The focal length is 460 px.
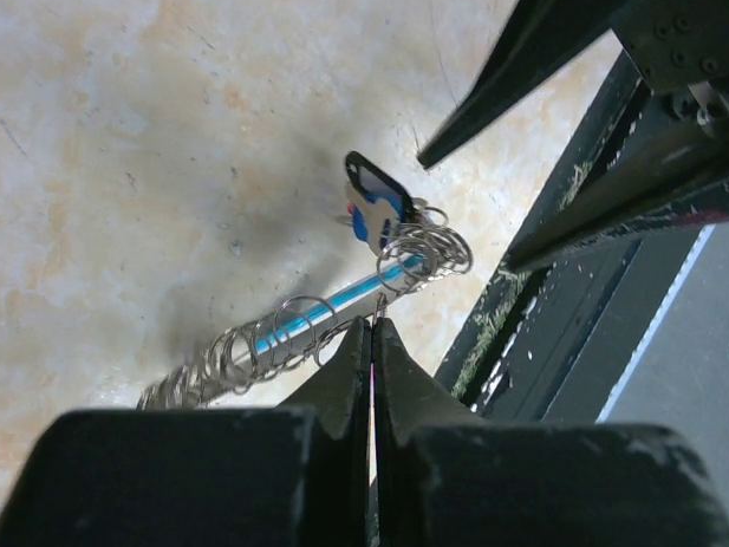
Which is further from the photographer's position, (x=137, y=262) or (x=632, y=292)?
(x=632, y=292)

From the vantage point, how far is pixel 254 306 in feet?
0.925

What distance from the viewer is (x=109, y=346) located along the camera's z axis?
26.0cm

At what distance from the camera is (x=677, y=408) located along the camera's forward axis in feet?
1.354

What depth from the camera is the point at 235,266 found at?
0.899 feet

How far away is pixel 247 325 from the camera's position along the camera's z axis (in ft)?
0.906

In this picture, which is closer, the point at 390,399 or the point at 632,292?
the point at 390,399

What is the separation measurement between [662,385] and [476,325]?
0.193 meters

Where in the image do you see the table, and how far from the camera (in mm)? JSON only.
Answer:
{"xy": [118, 164], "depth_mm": 246}

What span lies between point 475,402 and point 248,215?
0.698ft

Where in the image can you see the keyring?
(375, 212)

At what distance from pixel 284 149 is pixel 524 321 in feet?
0.700

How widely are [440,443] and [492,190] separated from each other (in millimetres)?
307

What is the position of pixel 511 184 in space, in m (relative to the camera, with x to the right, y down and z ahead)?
(0.104, -0.063, 0.324)

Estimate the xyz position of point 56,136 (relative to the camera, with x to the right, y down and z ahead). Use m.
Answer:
(-0.157, -0.070, 0.235)

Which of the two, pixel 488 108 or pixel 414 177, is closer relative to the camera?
pixel 488 108

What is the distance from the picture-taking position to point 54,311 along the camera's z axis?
0.248m

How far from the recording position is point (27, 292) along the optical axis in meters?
0.243

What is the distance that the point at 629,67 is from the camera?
1.180 ft
